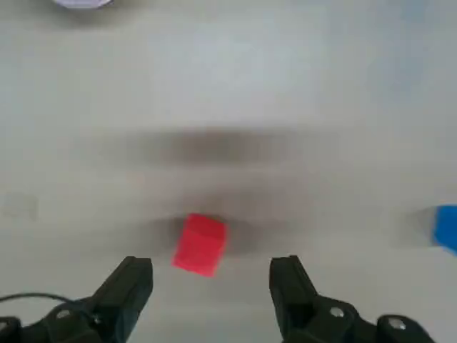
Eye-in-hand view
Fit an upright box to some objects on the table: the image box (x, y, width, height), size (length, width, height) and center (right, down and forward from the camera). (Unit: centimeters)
1. red block: [173, 214, 53, 63], [3.6, 3.4, 3.6], [-2.3, 5.8, 23.1] cm

